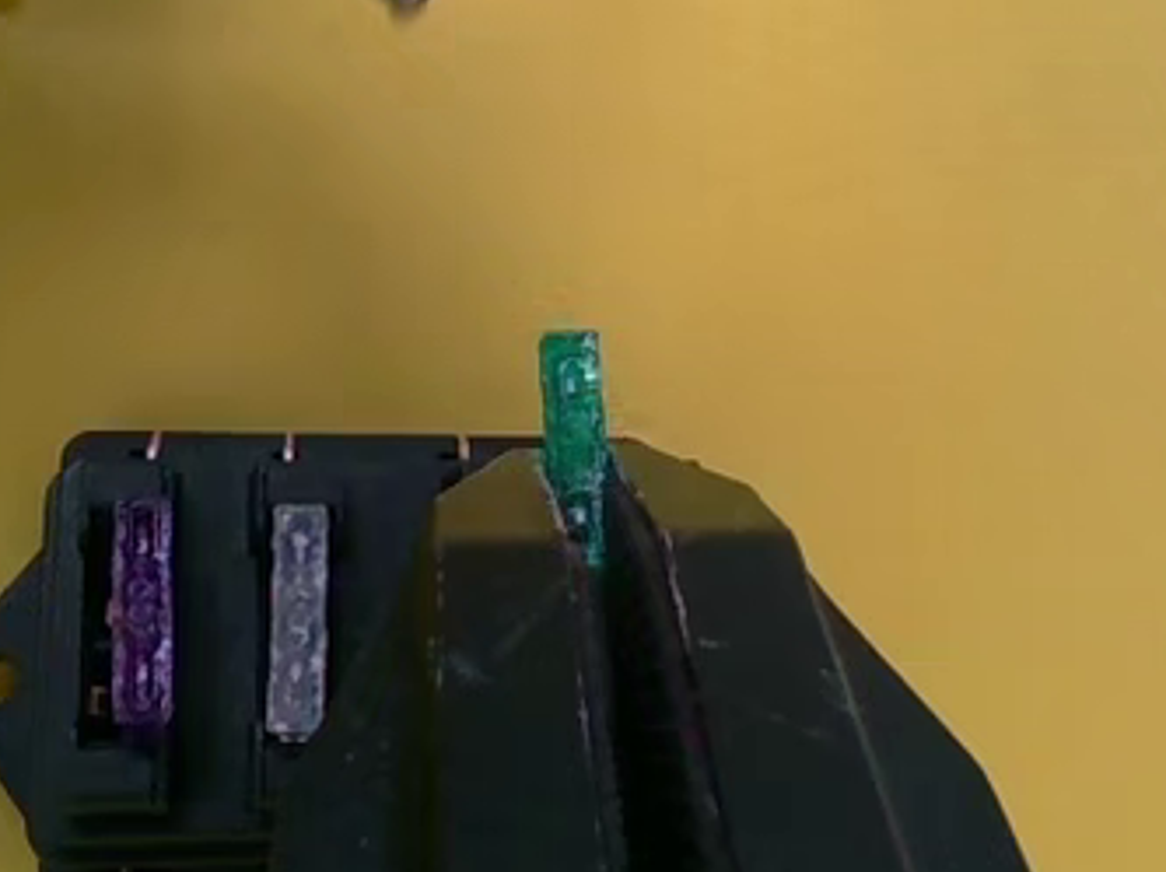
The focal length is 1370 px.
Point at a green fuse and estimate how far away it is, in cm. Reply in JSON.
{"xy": [575, 432], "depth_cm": 9.8}
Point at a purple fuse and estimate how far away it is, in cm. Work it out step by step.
Position in the image: (141, 614)
Opposite edges: (140, 502), (140, 737)
Apparent size = 737 - 502 = 235 px
Actual size: about 2.2 cm
Depth = focal length * actual size / apparent size = 1370 * 2.2 / 235 = 12.8 cm
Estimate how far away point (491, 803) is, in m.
0.06
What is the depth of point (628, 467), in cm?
9.2
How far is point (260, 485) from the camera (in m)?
0.14
